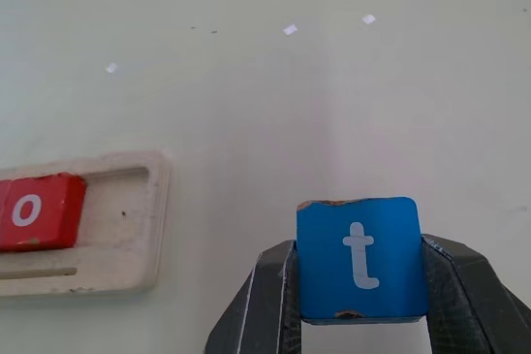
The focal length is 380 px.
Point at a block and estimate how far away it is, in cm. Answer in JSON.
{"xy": [359, 246], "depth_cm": 9.7}
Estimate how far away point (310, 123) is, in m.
0.15
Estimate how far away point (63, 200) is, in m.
0.15
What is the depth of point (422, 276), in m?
0.09
